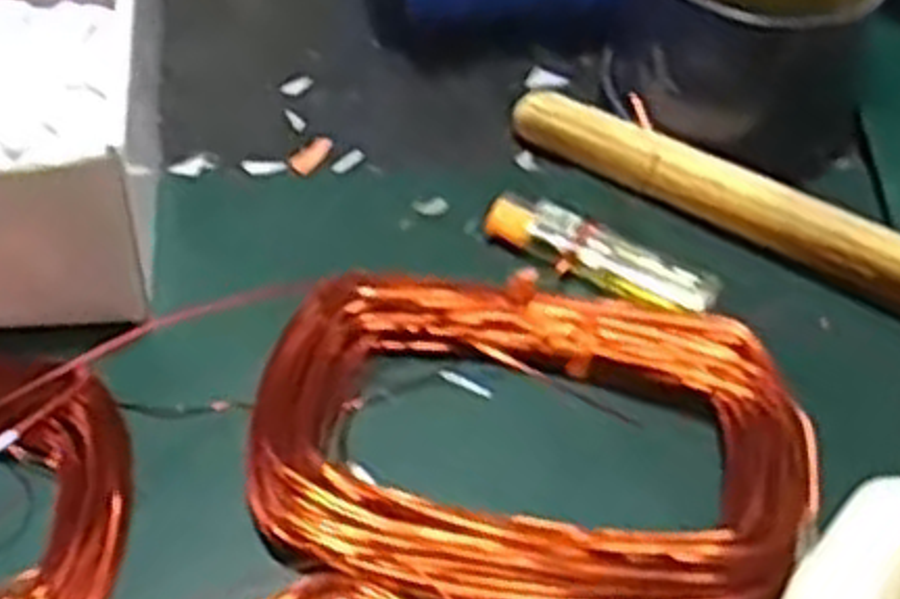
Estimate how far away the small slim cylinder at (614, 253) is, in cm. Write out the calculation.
Opposite edges: (488, 207), (711, 310)
Actual size ≈ 9.0 cm
Size in pixels = √((711 − 488)² + (310 − 207)²) = 246 px
Focal length ≈ 1300 px
Distance = focal length × actual size / size in pixels = 1300 × 9.0 / 246 = 47.6 cm
